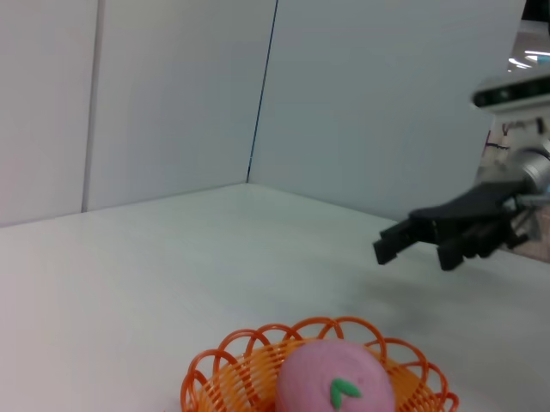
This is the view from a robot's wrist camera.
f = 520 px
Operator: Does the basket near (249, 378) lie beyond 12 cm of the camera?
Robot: Yes
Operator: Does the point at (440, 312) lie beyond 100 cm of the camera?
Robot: No
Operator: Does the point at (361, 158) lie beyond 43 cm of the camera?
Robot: Yes
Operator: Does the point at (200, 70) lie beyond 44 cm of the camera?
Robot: Yes
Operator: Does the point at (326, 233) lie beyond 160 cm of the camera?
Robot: No
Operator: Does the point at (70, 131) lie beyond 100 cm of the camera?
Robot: No
